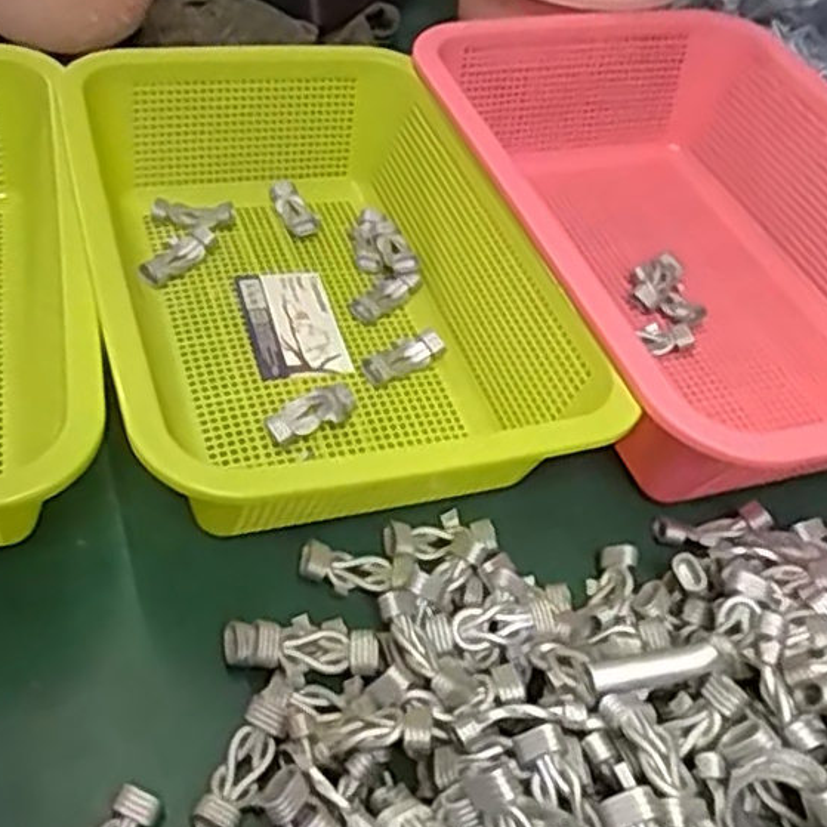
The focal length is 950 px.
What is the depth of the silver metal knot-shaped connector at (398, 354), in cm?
44.2
